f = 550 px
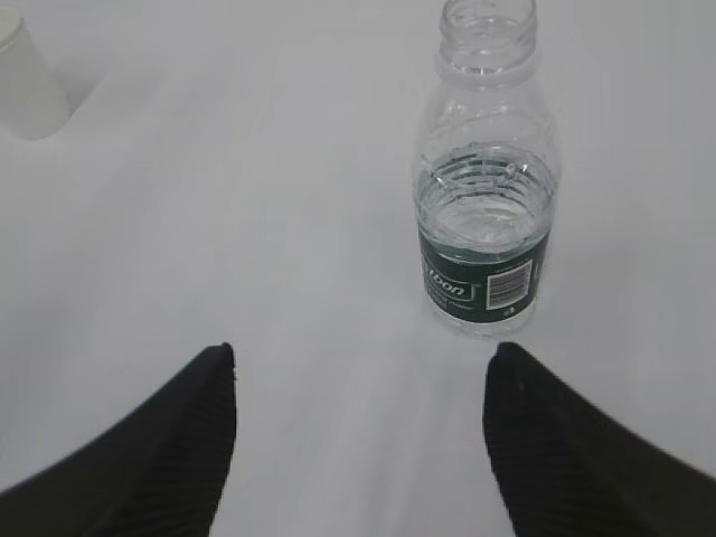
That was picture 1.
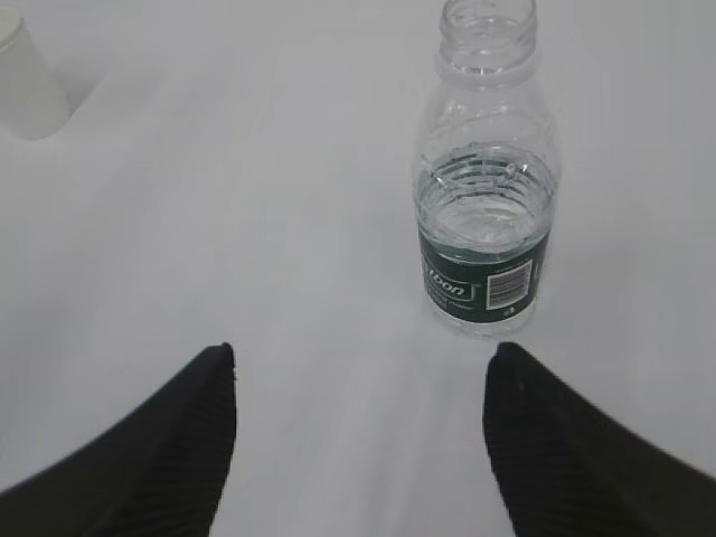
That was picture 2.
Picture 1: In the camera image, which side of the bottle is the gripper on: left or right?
left
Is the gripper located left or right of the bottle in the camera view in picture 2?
left
